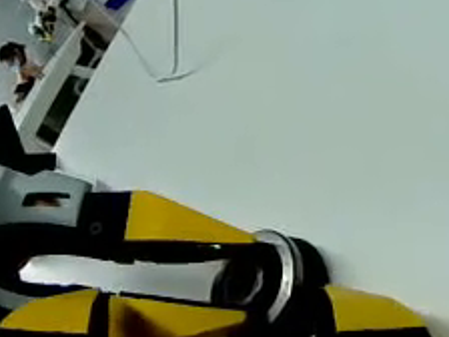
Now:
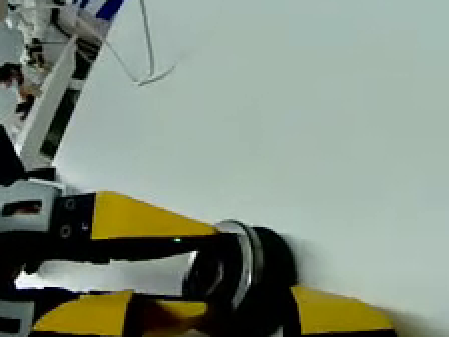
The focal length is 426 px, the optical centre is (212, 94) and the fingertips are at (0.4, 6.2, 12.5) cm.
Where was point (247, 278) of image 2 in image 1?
[287, 289]
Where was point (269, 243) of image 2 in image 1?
[307, 255]
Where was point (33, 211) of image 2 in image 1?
[55, 204]
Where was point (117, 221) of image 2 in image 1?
[153, 223]
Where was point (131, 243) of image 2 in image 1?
[166, 246]
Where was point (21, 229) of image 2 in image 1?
[44, 222]
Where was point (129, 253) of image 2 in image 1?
[158, 256]
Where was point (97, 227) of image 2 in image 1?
[131, 228]
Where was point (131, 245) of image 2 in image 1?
[165, 248]
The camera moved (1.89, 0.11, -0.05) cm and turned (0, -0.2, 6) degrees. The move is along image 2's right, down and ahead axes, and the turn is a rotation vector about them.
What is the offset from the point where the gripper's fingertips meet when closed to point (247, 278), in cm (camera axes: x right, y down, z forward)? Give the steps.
Same point in image 1: (287, 289)
Lens distortion: too large to triangulate
Depth ≈ 12.1 cm
Right of the camera ≈ 1.1 cm
Down from the camera ≈ 5.6 cm
From the fingertips = (right, down, depth) - fingertips = (1.1, 5.6, 12.1) - (0.4, 6.2, 12.5) = (0.7, -0.6, -0.4) cm
Between the fingers? yes
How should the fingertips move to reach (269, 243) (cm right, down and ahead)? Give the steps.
Same point in image 1: (307, 255)
Lens distortion: too large to triangulate
Depth ≈ 13.1 cm
Right of the camera ≈ 1.8 cm
Down from the camera ≈ 4.8 cm
From the fingertips = (right, down, depth) - fingertips = (1.8, 4.8, 13.1) - (0.4, 6.2, 12.5) = (1.4, -1.4, 0.6) cm
Between the fingers? maybe
